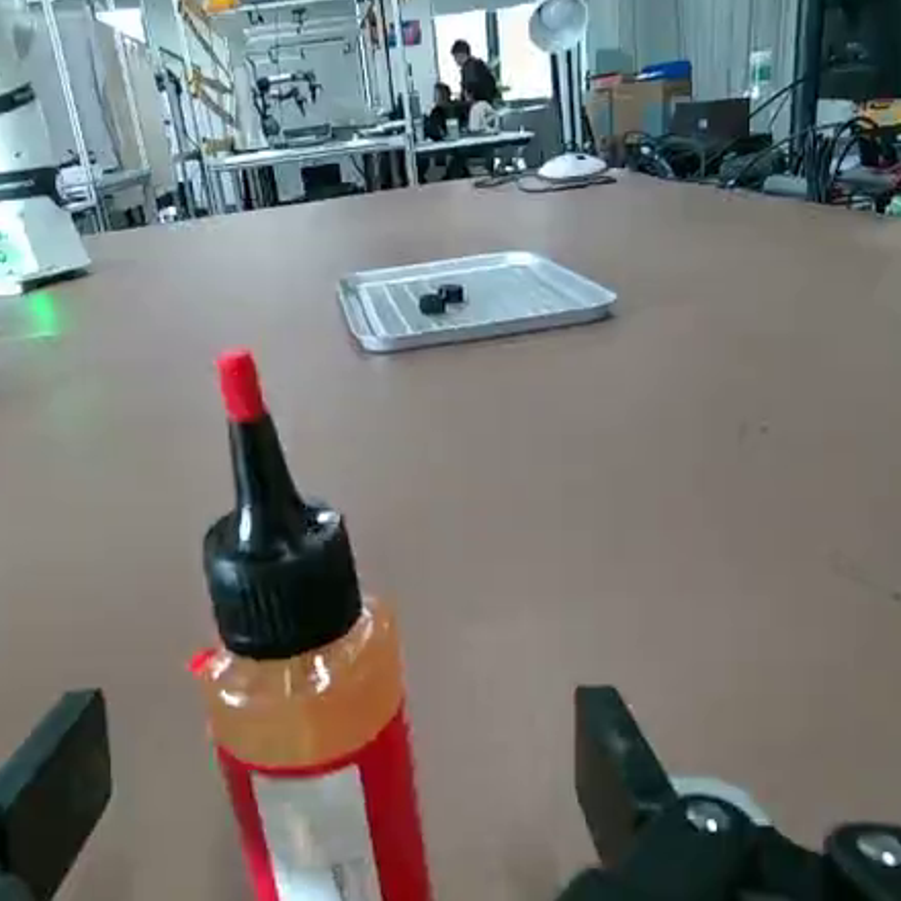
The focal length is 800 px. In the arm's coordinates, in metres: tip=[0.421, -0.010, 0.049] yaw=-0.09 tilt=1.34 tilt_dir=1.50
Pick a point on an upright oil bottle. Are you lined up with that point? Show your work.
Upright oil bottle: pixel (302, 705)
Spot straight below the gripper: (382, 890)
Error right in the image: about -0.002 m
Error up in the image: about -0.036 m (measured parallel to the ground, though from here the point appears above the landing spot)
Image right, in the arm's axes = (cos(yaw), sin(yaw)) = (cos(-0.09), sin(-0.09)) = (0.996, -0.090)
Image up, in the arm's axes = (-sin(yaw), cos(yaw)) = (0.090, 0.996)
Move = error right * image right + error up * image up = -0.002 * (0.996, -0.090) + (-0.036) * (0.090, 0.996) = (-0.005, -0.036) m
Goal = tip + move = (0.421, -0.010) + (-0.005, -0.036) = (0.416, -0.046) m
Distance to move = sqrt((-0.005)^2 + (-0.036)^2) = 0.036 m
Lined up (within 0.02 m)? 0.036 >= 0.02, so no
